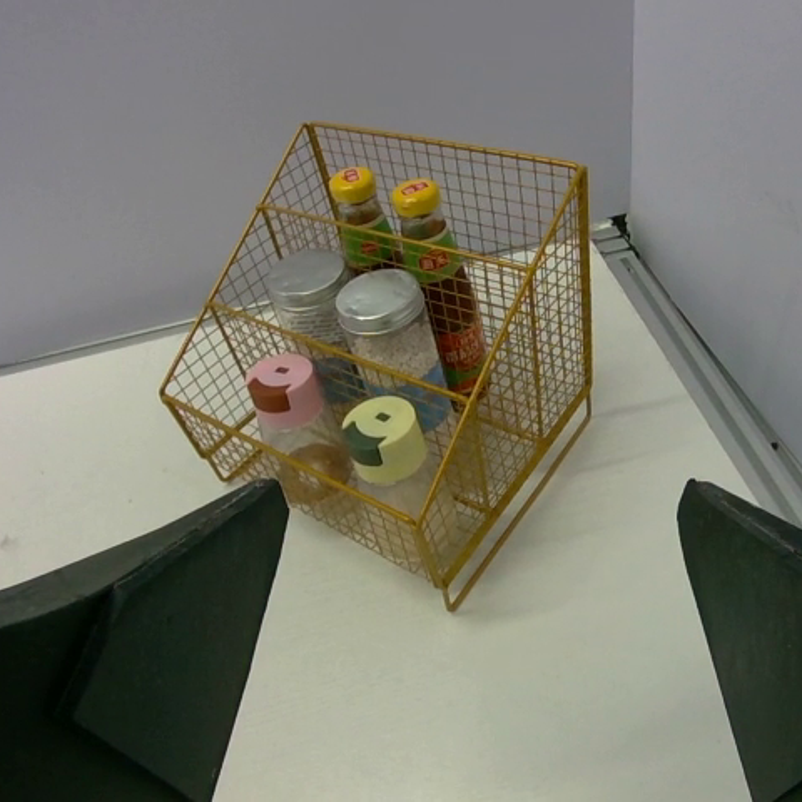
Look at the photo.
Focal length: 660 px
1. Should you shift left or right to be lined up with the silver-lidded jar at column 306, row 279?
left
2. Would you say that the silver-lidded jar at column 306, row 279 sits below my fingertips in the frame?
no
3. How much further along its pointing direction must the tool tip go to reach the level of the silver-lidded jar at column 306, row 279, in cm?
28.0 cm
